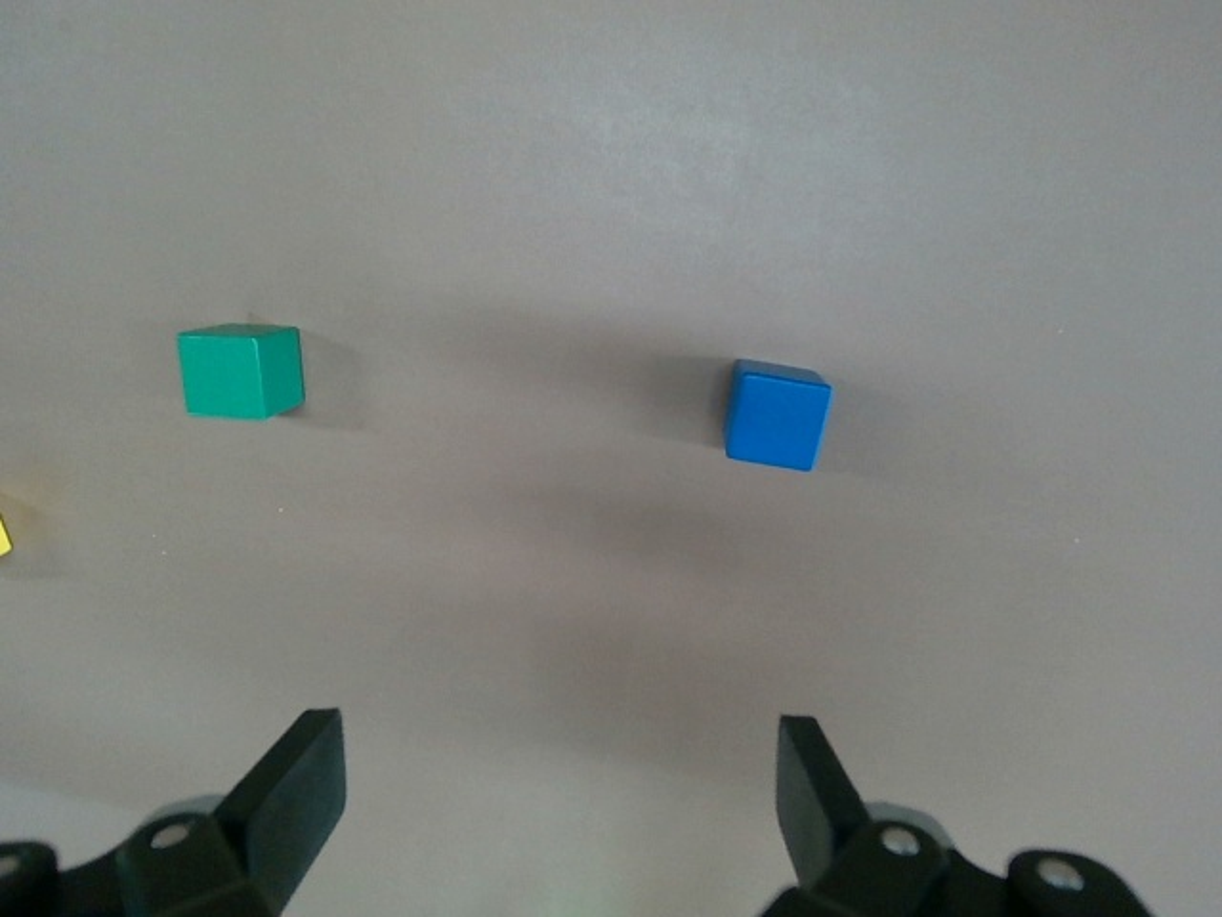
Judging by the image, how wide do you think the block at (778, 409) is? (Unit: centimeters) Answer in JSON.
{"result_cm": 5.4}
